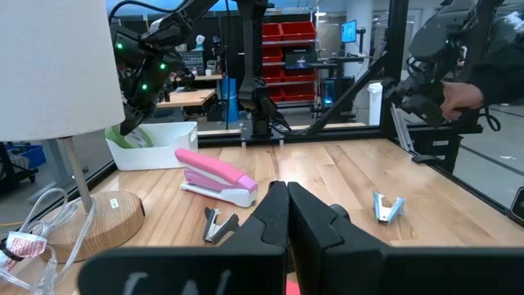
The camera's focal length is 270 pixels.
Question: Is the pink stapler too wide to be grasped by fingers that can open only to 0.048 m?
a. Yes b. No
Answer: a

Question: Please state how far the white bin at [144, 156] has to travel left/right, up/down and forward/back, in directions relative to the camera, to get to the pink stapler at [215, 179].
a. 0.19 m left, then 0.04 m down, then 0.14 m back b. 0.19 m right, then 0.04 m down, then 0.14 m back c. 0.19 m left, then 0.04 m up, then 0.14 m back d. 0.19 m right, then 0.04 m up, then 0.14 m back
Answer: b

